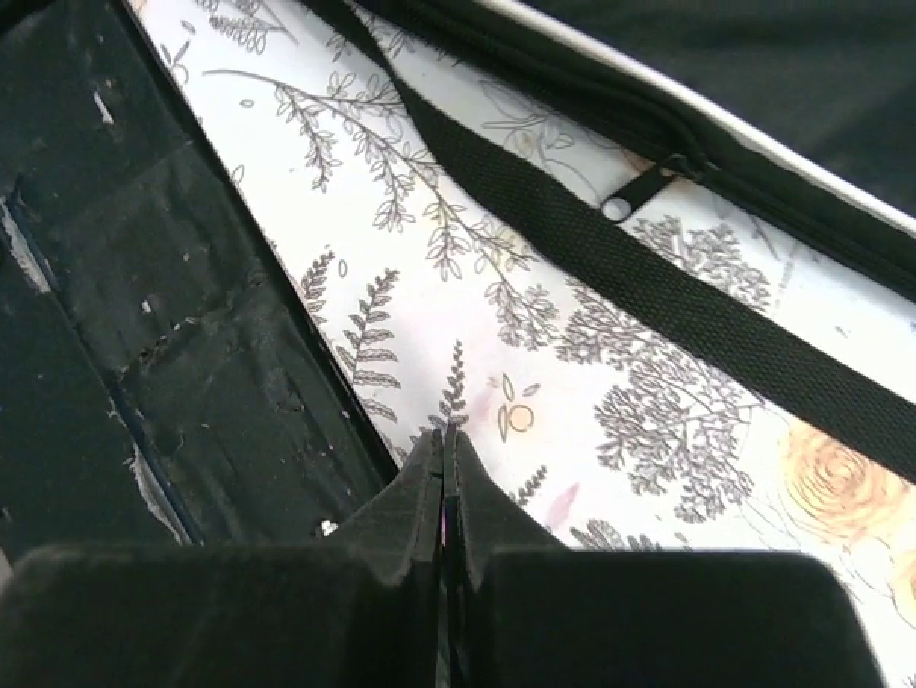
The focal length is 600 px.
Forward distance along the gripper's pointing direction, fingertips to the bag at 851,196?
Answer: 45 millimeters
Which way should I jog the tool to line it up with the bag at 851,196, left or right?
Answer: Right
